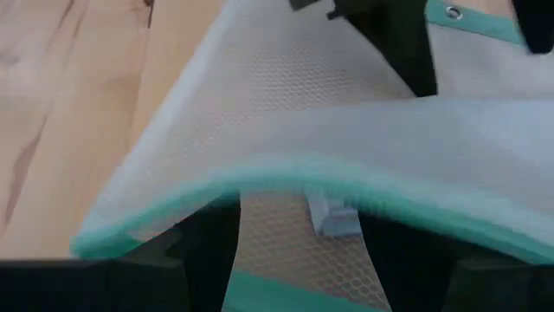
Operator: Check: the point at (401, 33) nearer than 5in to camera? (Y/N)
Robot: N
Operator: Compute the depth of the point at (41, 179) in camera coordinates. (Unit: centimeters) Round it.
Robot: About 13cm from the camera.
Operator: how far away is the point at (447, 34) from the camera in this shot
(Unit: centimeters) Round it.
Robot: Depth: 21cm.
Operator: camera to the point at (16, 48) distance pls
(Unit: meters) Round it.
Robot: Estimated at 0.17m.
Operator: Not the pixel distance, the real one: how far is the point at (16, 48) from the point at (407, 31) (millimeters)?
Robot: That's roughly 226mm.
